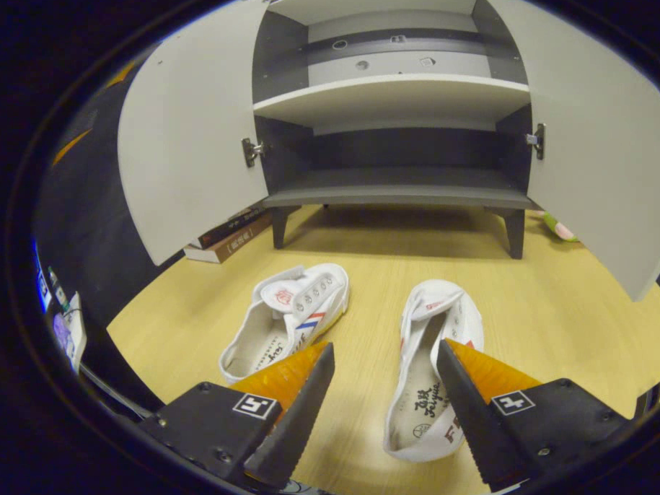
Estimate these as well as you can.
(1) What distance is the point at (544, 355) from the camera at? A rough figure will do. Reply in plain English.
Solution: I'd say 6in.
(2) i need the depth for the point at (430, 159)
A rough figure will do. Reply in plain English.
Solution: Maybe 20in.
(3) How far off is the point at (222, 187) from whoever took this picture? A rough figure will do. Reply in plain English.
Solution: I'd estimate 13in.
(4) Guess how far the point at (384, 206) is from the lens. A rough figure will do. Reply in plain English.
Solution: About 23in.
